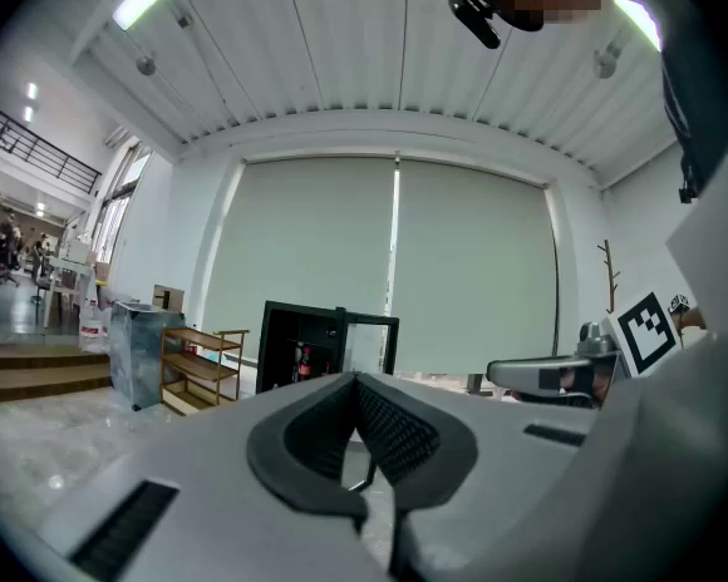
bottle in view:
yes
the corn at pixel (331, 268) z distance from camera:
not visible
